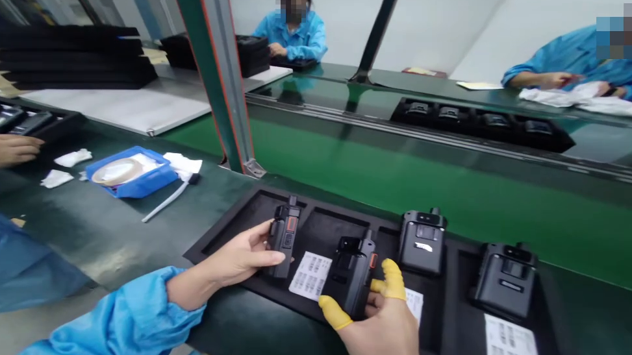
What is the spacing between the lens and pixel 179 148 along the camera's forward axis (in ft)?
1.783

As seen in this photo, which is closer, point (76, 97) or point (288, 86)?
point (76, 97)

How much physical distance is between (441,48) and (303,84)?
1.472 m

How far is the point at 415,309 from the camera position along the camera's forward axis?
11.14 inches

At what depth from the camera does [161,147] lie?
542 millimetres

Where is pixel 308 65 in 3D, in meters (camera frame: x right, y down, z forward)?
(-0.052, -0.774, 1.213)

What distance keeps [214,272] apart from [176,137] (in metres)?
0.577

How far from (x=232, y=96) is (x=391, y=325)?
16.91 inches

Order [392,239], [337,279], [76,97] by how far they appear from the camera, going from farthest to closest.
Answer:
[76,97] → [392,239] → [337,279]

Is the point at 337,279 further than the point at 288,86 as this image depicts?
No

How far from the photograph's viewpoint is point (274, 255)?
0.725 feet

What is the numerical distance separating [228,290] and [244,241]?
115 millimetres

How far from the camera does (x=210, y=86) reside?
314 millimetres

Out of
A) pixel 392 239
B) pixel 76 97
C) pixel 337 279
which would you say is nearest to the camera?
pixel 337 279

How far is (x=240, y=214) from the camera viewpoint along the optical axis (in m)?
0.361

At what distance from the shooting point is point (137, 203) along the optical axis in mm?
385

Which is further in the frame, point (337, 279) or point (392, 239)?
point (392, 239)

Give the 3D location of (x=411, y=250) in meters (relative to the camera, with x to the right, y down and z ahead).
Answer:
(0.142, 0.147, 0.328)

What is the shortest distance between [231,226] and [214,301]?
148 mm

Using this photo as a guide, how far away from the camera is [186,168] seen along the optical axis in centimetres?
45.8

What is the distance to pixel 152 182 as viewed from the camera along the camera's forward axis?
385 mm

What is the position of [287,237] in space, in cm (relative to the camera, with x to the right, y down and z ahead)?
(-3.4, 9.5, 24.0)

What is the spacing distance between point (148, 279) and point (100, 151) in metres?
0.554
